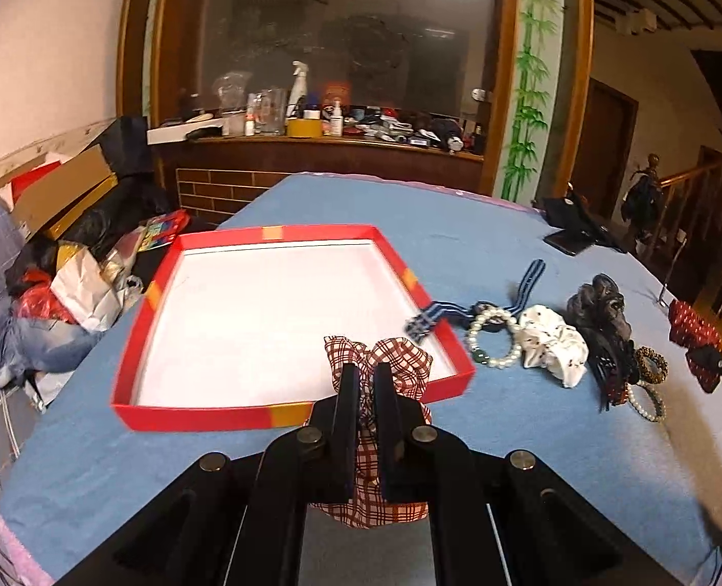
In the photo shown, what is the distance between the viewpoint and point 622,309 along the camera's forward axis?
0.256 metres

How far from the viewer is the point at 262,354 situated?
0.244 metres

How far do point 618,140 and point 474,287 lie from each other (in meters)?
5.027

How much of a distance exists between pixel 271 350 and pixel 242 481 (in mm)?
189

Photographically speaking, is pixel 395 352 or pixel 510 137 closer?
pixel 395 352

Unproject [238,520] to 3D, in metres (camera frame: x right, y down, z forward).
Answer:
(-0.030, 0.055, 0.057)

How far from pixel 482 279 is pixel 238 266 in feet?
1.007

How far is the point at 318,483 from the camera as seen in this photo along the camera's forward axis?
0.064m

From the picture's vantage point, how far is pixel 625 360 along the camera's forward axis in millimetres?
217

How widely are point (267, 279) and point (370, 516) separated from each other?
27.4 cm

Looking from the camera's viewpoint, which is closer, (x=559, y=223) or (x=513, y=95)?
(x=559, y=223)

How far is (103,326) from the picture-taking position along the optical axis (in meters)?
0.602

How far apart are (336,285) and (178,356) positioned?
17.8 centimetres

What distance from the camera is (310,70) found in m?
0.880

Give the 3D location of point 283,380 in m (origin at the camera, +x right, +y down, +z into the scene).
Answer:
(-0.059, 0.066, 0.227)

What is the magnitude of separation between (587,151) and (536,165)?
388.5 cm

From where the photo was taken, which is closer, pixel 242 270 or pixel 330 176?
pixel 242 270

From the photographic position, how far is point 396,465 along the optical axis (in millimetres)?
69

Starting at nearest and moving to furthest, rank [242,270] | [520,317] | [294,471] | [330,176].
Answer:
[294,471]
[520,317]
[242,270]
[330,176]

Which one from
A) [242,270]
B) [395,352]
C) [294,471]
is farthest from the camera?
[242,270]

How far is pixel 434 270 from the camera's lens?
0.399 metres

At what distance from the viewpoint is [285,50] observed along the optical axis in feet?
2.767

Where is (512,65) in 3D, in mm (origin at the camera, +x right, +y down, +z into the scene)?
(425, -646, 642)
